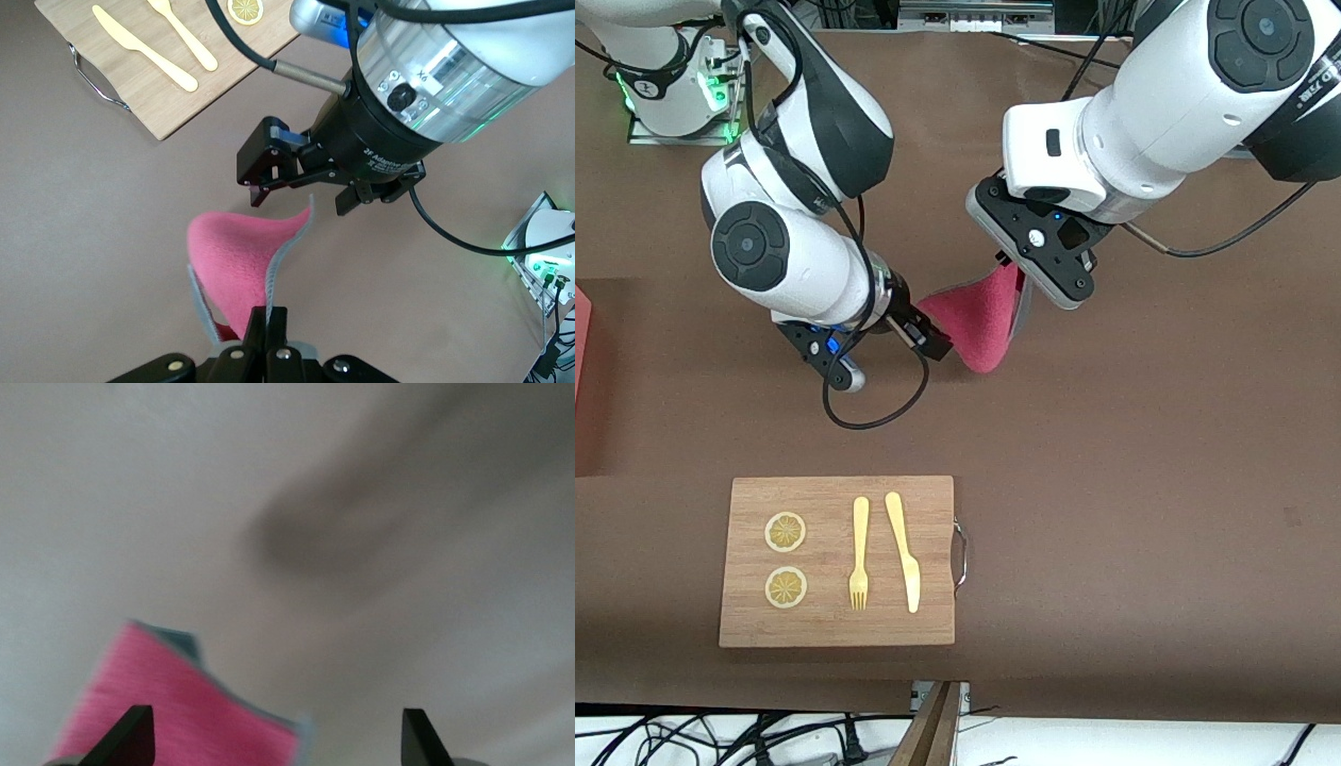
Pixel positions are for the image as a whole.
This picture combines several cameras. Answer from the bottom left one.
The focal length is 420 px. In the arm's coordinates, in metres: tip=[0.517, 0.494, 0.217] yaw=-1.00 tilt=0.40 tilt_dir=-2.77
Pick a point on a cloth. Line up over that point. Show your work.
Cloth: pixel (177, 730)
Spot straight below the gripper: (314, 507)
Offset right in the picture ≈ -0.041 m
Offset up in the picture ≈ -0.006 m
Picture right, in the arm's axes = (cos(yaw), sin(yaw)) = (cos(-1.00), sin(-1.00)) = (0.540, -0.841)
Picture up, in the arm's axes = (-sin(yaw), cos(yaw)) = (0.841, 0.540)
Move = offset right × picture right + offset up × picture up = -0.041 × (0.540, -0.841) + (-0.006) × (0.841, 0.540) = (-0.027, 0.031) m
New position = tip + move = (0.517, 0.494) + (-0.027, 0.031) = (0.490, 0.525) m
Distance to move = √((-0.027)² + 0.031²) = 0.041 m
Lined up to begin with (within 0.02 m)? 0.041 ≥ 0.02, so no
